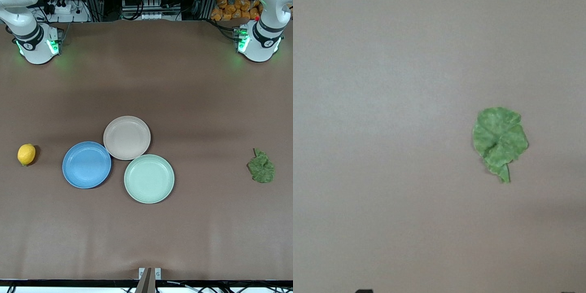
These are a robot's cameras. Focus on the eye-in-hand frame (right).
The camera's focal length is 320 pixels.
The real width of the lettuce at column 500, row 140 is roughly 10.7 cm.
Looking through the camera, the lettuce at column 500, row 140 is about 61.8 cm away.
